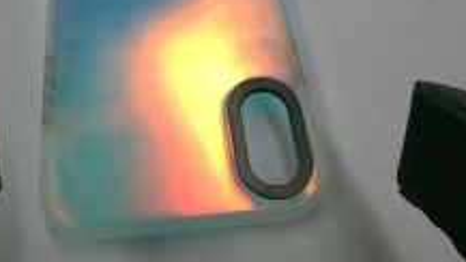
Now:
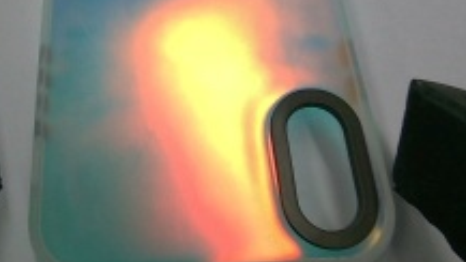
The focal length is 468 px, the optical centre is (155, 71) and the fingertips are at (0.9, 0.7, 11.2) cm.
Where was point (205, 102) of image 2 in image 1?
[178, 93]
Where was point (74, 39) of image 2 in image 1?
[72, 49]
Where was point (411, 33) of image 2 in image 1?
[346, 32]
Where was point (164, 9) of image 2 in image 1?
[145, 22]
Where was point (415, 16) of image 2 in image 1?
[350, 18]
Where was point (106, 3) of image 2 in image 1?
[98, 19]
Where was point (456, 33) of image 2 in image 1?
[384, 30]
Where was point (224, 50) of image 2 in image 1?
[192, 51]
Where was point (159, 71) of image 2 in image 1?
[141, 71]
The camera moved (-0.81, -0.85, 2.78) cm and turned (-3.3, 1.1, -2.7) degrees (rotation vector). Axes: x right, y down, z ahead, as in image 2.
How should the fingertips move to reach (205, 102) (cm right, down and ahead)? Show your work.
Same point in image 1: (178, 93)
Lens distortion: small
With the camera's turn undone = (178, 93) rotated by (3.3, -1.1, 2.7) degrees = (169, 67)
Disparity in x = 169 - 205 = -36 px
Pixels from centre = 169 - 155 = 14 px
Depth = (focal length × move right - pixels from centre × move ahead) / disparity = (468 × (-0.81) - 14 × 2.78) / (-36) = (-379.08 - 38.92) / (-36) = -418 / (-36) = 11.6 cm
Right of the camera = (x - centre x) × depth / focal length = (205 - 155) × 11.6 / 468 = 1.2 cm
Down from the camera = (y - centre y) × depth / focal length = (102 - 71) × 11.6 / 468 = 0.8 cm
From the fingertips = (right, down, depth) - fingertips = (1.2, 0.8, 11.6) - (0.9, 0.7, 11.2) = (0.3, 0.1, 0.4) cm
Would the fingertips close on that exact spot? yes
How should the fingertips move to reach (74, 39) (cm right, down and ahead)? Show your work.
Same point in image 1: (72, 49)
Lens distortion: small
With the camera's turn undone = (72, 49) rotated by (3.3, -1.1, 2.7) degrees = (64, 18)
Disparity in y = 18 - 39 = -21 px
Pixels from centre = 18 - 71 = -53 px
Depth = (focal length × move down - pixels from centre × move ahead) / disparity = (468 × (-0.85) - (-53) × 2.78) / (-21) = (-397.8 - (-147.34)) / (-21) = -250.46 / (-21) = 11.9 cm
Right of the camera = (x - centre x) × depth / focal length = (74 - 155) × 11.9 / 468 = -2.1 cm
Down from the camera = (y - centre y) × depth / focal length = (39 - 71) × 11.9 / 468 = -0.8 cm
From the fingertips = (right, down, depth) - fingertips = (-2.1, -0.8, 11.9) - (0.9, 0.7, 11.2) = (-3.0, -1.5, 0.7) cm
Would the fingertips close on that exact spot? maybe
